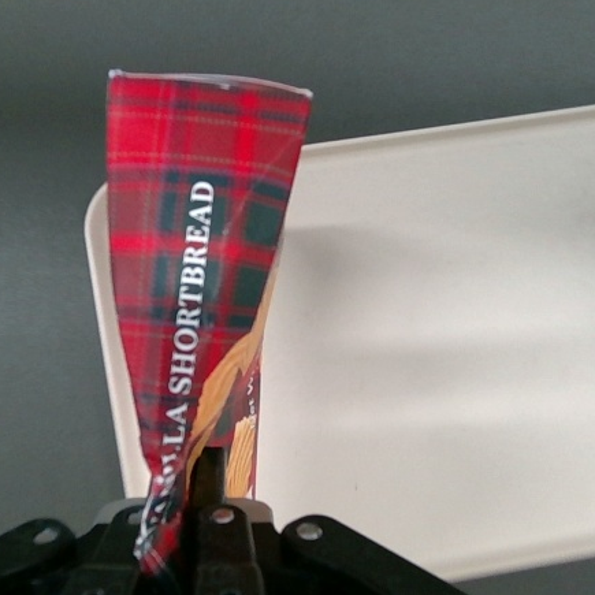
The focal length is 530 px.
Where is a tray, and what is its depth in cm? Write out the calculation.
Pixel: (471, 349)
Edge pixels: (459, 125), (459, 577)
Apparent size = 577 - 125 = 452 px
True size ~ 27.2 cm
Depth = focal length * true size / apparent size = 530 * 27.2 / 452 = 31.9 cm
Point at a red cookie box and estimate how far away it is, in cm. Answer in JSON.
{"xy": [196, 308], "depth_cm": 11.0}
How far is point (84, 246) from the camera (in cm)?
31.4
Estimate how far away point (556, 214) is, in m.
0.319
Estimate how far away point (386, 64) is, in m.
0.319
